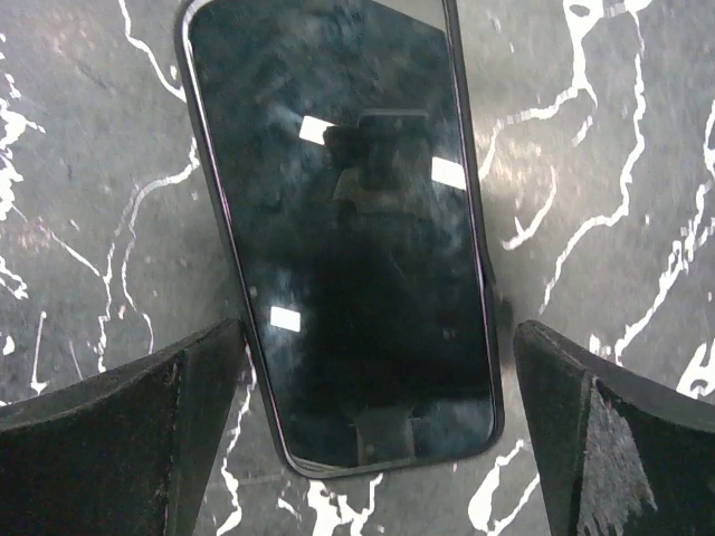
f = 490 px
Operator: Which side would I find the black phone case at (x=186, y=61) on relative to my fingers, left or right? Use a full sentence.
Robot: With respect to the fingers, the black phone case at (x=186, y=61) is located on the left.
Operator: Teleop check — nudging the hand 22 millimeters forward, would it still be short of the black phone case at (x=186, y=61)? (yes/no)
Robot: Yes
